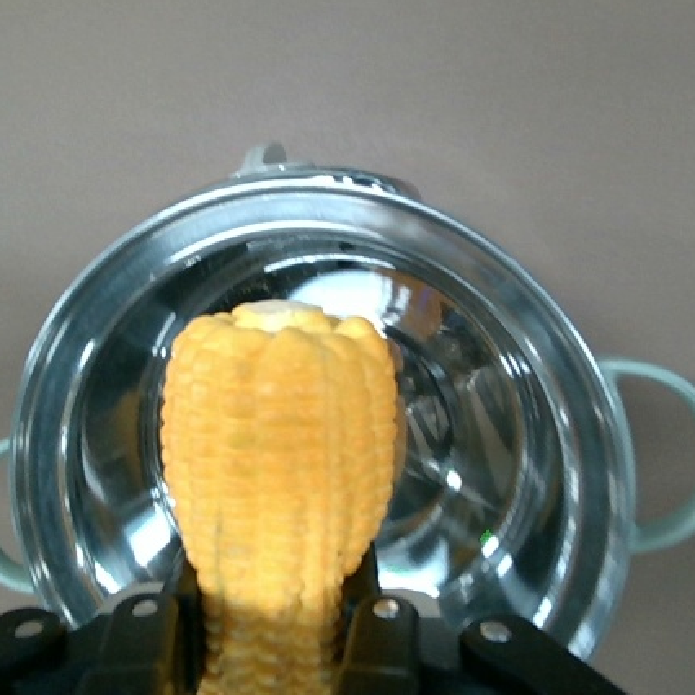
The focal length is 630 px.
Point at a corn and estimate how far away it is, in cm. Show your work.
Pixel: (278, 418)
Edges: (175, 510), (385, 510)
Span in the image = 385 - 175 = 210 px
Actual span ≈ 4.4 cm
Distance = focal length · actual span / span in the image = 630 · 4.4 / 210 = 13.2 cm
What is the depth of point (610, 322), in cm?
34.1
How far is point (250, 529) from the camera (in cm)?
12.3
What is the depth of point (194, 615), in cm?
12.6
